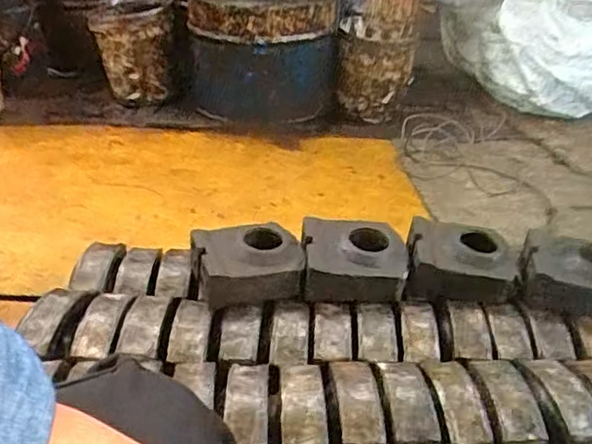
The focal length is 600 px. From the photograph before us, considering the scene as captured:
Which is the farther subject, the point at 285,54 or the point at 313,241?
the point at 285,54

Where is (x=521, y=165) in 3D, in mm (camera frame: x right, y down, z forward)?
(800, -200, 2127)

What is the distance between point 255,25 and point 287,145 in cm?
44.2

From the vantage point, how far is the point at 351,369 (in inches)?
36.87

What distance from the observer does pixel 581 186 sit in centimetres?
204.4

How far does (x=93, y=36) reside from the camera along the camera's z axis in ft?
8.368

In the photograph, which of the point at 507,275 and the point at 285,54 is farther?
the point at 285,54

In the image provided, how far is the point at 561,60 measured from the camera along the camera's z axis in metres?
2.398

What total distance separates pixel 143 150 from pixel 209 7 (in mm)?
563

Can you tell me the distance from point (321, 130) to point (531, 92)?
93.7cm

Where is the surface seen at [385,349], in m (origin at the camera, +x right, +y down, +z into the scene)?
(0.148, 0.211, 0.995)

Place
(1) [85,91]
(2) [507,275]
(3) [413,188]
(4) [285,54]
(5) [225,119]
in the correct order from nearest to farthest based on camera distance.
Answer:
(2) [507,275] < (3) [413,188] < (4) [285,54] < (5) [225,119] < (1) [85,91]

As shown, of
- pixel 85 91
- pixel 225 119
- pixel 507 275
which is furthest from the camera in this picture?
pixel 85 91

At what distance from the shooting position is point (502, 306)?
1.094 meters

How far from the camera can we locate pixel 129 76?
249.2 centimetres

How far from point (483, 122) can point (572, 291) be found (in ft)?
5.598

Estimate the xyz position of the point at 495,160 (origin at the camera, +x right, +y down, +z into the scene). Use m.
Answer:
(0.720, -0.224, 2.166)

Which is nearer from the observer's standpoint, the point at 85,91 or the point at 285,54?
the point at 285,54

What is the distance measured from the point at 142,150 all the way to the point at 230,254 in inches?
49.26

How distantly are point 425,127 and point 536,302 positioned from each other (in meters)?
1.195

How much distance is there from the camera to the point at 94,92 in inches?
103.70

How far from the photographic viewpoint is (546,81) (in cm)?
246.8

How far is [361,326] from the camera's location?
1033mm
